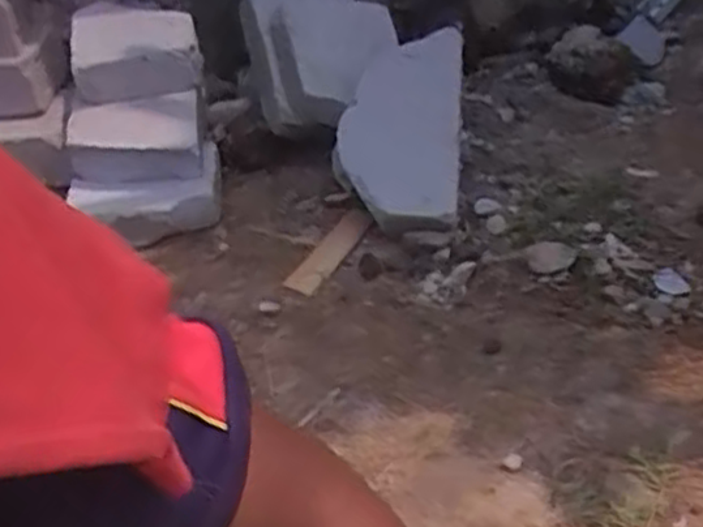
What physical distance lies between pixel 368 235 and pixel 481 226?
179 millimetres

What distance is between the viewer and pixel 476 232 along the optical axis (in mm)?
1371

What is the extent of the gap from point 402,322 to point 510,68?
0.657 metres

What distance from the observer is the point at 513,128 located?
5.131 feet

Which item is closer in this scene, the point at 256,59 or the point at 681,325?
the point at 681,325

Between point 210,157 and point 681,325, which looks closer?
point 681,325

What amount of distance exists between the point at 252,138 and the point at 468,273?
0.521m

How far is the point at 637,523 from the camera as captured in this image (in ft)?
2.917

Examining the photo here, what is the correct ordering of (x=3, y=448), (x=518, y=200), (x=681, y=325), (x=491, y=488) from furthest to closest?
(x=518, y=200) → (x=681, y=325) → (x=491, y=488) → (x=3, y=448)

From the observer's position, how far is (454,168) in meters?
1.399

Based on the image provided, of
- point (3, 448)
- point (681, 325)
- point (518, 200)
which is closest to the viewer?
point (3, 448)

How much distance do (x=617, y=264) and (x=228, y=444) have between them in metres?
1.052

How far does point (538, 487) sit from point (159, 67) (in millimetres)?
917

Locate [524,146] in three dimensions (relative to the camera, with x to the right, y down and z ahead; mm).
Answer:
(302, -204, 1524)

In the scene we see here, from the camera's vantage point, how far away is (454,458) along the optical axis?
0.979 meters

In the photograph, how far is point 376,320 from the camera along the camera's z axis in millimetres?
1243

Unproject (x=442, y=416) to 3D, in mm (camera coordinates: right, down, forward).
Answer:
(108, 181, 1039)

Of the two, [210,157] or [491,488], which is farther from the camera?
[210,157]

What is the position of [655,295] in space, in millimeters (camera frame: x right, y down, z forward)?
(417, 44, 1191)

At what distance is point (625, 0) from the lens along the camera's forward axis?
5.576 feet

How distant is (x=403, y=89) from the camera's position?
4.822 ft

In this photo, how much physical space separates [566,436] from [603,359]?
0.146 meters

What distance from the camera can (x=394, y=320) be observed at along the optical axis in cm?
123.7
